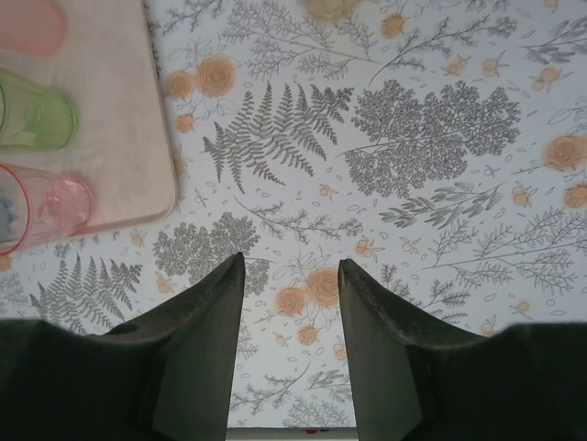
Input: Drag the green translucent plastic tumbler at (38,117) horizontally toward the nearest side edge of the frame. Which of its sides is at the front, right or left?
A: right
B: left
Output: B
Input: To centre the tray at (103,66) in the next shot, should the wrist yaw right or left?
A: left
B: right
Output: A
